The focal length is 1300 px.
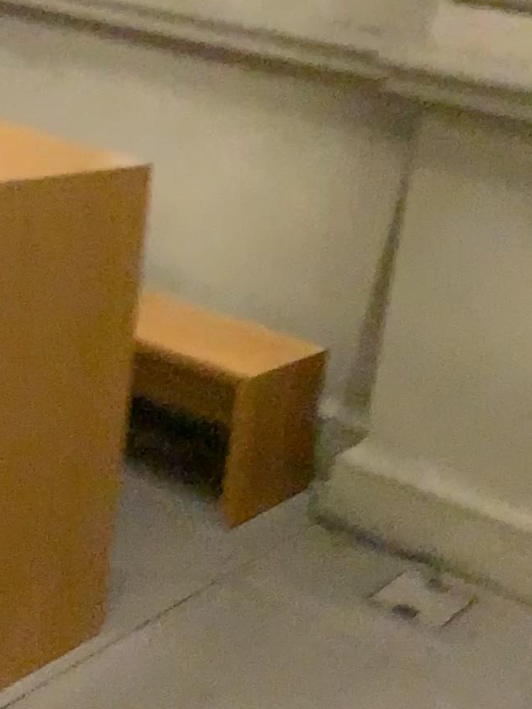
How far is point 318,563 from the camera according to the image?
11.4 ft

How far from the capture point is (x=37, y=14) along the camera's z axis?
165 inches

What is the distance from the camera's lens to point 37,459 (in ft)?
8.57

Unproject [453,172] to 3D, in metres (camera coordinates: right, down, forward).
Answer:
(0.47, -0.46, 3.29)

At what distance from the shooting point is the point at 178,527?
3.55 meters

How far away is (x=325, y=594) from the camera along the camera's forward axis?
331 centimetres

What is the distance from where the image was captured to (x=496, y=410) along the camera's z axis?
3360 millimetres

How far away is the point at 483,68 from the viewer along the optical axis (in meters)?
3.14

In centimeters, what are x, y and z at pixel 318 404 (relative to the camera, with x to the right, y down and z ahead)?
(15, 15, 380)

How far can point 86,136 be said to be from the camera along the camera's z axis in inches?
168

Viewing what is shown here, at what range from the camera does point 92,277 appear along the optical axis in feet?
8.39

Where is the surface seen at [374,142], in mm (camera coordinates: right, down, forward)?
(305, -600, 3660)
